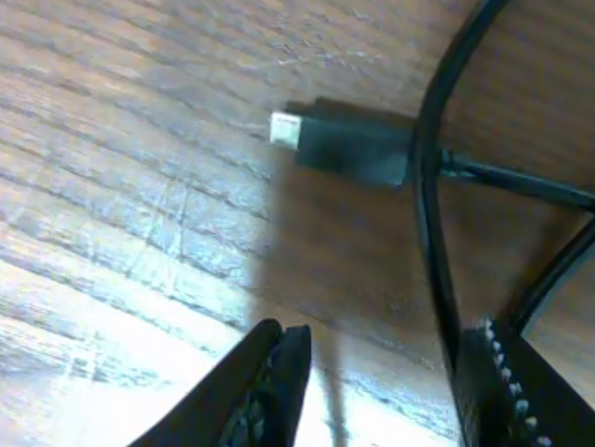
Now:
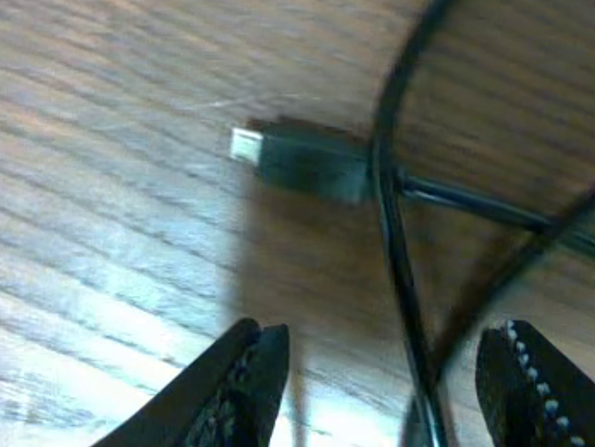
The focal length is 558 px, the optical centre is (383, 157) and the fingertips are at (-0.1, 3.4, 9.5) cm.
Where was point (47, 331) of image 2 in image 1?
[112, 290]
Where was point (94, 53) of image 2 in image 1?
[159, 12]
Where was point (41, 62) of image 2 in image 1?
[107, 20]
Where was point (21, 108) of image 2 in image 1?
[87, 67]
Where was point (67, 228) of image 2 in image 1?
[132, 188]
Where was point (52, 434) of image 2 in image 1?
[118, 392]
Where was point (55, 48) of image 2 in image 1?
[120, 7]
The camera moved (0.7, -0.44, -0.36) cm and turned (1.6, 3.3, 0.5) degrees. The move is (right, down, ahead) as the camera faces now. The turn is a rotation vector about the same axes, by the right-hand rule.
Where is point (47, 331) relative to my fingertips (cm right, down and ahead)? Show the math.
Same point in image 1: (112, 290)
Lens distortion: small, but the point shifts too little to triangulate reliably
Depth ≈ 11.0 cm
Right of the camera = (x − centre x) × depth ÷ focal length = (47 − 383) × 11.0 ÷ 558 = -6.6 cm
Down from the camera = (y − centre y) × depth ÷ focal length = (331 − 157) × 11.0 ÷ 558 = 3.4 cm
From the fingertips = (right, down, depth) − fingertips = (-6.6, 3.4, 11.0) − (-0.1, 3.4, 9.5) = (-6.5, 0.0, 1.5) cm
Between the fingers? no
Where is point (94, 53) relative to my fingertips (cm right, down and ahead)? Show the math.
Same point in image 1: (159, 12)
Lens distortion: small
Without the rotation = (159, 12) rotated by (-1.6, -3.3, -0.5) degrees = (121, 27)
Parallax in x = 121 − 94 = 27 px
Pixels from centre = 121 − 383 = -262 px
Depth = (focal length × move right − pixels from centre × move ahead) ÷ parallax = (558 × 0.7 − (-262) × (-0.36)) ÷ 27 = (390.6 − 94.32) ÷ 27 = 296.28 ÷ 27 = 11.0 cm
Right of the camera = (x − centre x) × depth ÷ focal length = (94 − 383) × 11.0 ÷ 558 = -5.7 cm
Down from the camera = (y − centre y) × depth ÷ focal length = (53 − 157) × 11.0 ÷ 558 = -2.1 cm
From the fingertips = (right, down, depth) − fingertips = (-5.7, -2.1, 11.0) − (-0.1, 3.4, 9.5) = (-5.6, -5.5, 1.5) cm
Between the fingers? no
